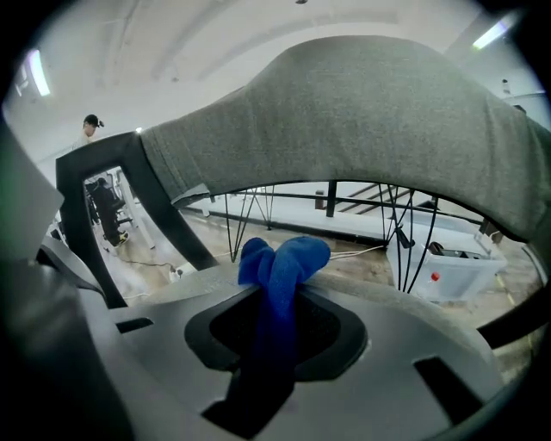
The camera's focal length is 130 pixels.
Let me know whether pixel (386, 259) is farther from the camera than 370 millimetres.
yes
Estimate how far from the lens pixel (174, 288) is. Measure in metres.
0.129 metres
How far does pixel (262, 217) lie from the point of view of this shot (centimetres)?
111.8 centimetres
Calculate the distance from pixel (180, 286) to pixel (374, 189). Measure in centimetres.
230.4 centimetres
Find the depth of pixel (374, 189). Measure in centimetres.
169.5 centimetres
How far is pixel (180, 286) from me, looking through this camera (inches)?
5.2 inches
